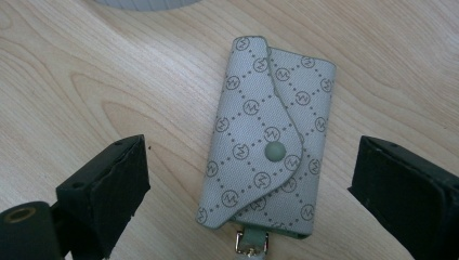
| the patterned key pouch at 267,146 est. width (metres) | 0.06 |
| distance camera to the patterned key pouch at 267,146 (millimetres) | 120 |
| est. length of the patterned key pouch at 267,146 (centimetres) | 10 |
